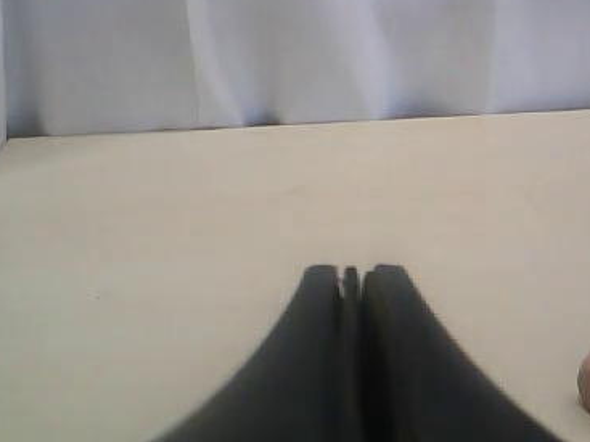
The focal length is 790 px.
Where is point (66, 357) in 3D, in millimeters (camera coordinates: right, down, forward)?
(-123, 73, 457)

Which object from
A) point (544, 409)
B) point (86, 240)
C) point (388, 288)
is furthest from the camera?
point (86, 240)

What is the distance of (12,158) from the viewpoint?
2.224ft

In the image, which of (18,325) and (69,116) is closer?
(18,325)

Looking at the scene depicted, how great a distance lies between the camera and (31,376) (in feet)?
1.47

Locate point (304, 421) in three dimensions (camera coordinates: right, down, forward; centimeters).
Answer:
(0.1, 1.8, 7.5)

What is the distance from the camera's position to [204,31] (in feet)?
2.14

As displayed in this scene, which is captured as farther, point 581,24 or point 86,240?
point 581,24

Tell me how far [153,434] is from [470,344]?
6.72 inches

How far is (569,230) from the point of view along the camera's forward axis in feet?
1.73

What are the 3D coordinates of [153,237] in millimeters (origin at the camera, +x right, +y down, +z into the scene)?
(-96, 10, 556)

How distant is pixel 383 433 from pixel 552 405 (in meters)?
0.35

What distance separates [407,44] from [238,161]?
0.575 ft

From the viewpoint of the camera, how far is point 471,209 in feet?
1.83

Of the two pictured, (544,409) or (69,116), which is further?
(69,116)

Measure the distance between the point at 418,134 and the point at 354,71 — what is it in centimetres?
7.8

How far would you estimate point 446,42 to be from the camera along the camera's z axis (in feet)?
2.16

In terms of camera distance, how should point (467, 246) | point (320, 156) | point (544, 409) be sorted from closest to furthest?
point (544, 409)
point (467, 246)
point (320, 156)

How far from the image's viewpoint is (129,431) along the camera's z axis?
406mm

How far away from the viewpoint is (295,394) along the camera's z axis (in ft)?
0.26

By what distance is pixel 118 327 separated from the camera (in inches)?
18.72

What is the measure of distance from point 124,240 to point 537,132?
34.7 cm

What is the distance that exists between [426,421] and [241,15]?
0.60 meters
